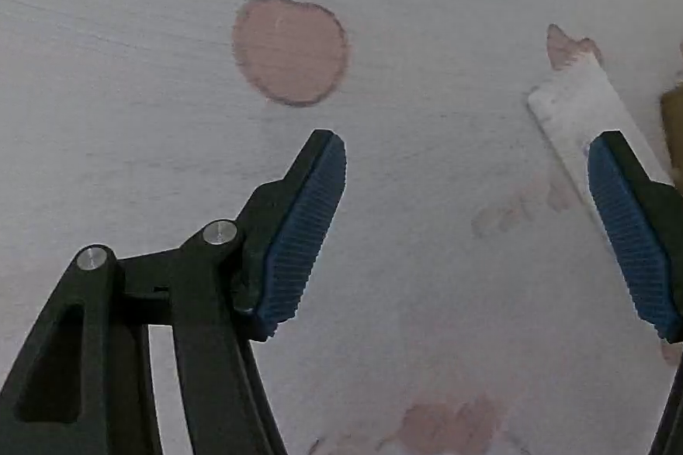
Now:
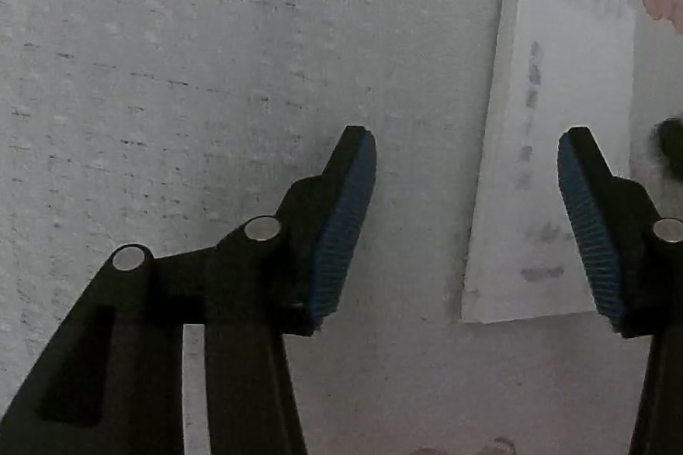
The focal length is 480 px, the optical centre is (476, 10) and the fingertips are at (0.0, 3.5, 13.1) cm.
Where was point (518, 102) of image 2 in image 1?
[458, 155]
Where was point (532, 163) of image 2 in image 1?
[476, 195]
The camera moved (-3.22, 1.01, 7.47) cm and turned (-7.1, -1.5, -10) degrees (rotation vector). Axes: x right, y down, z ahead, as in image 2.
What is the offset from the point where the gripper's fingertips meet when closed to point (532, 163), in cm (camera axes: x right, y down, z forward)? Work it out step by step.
In image 1: (476, 195)
Lens distortion: too large to triangulate
Depth by eye ≈ 17.3 cm
Right of the camera ≈ 2.1 cm
Down from the camera ≈ 5.8 cm
Offset = (right, down, depth) - fingertips = (2.1, 5.8, 17.3) - (0.0, 3.5, 13.1) = (2.1, 2.3, 4.2) cm
Between the fingers? no
